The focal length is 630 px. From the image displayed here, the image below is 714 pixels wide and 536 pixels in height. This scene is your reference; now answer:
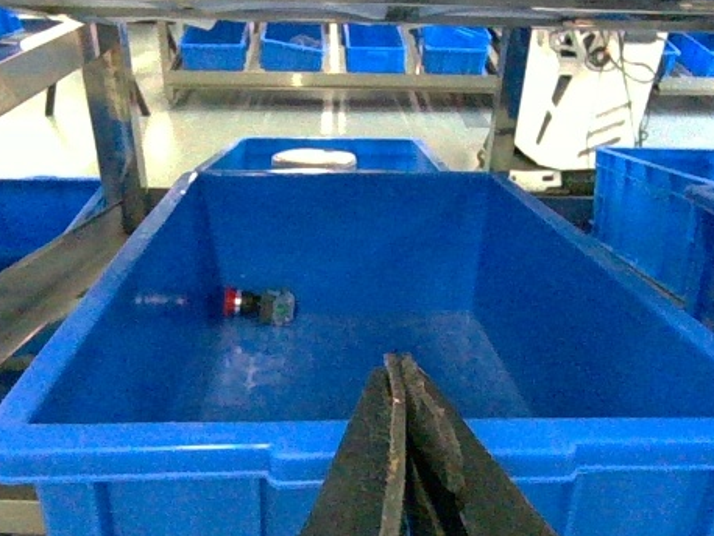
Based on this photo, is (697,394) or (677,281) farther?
(677,281)

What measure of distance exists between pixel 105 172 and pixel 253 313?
1.783ft

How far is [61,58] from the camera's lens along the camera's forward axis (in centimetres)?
88.0

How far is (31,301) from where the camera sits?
30.47 inches

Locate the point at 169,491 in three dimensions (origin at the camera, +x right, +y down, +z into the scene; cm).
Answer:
(-7.7, 9.2, 25.7)

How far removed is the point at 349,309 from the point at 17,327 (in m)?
0.40

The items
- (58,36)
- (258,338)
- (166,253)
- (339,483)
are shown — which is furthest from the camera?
(58,36)

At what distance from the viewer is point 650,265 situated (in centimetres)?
93.4

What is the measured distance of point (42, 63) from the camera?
824 millimetres

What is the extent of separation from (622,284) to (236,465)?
28.8 centimetres

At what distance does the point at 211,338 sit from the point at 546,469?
474 millimetres

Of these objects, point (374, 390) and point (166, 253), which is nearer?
point (374, 390)

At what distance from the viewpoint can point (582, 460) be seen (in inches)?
9.98

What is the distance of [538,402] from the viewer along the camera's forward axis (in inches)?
21.74

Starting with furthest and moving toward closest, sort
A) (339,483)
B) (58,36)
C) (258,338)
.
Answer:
(58,36), (258,338), (339,483)

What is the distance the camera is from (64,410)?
0.949 feet

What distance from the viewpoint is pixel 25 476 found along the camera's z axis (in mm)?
235

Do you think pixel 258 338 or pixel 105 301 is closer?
pixel 105 301

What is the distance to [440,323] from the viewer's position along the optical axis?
724mm

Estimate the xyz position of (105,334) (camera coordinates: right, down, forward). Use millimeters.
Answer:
(-143, 38, 352)

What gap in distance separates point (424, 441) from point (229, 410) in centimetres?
51.1

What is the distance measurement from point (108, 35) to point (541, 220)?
759 mm

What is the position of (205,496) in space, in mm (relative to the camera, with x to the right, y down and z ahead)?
(-63, 95, 259)
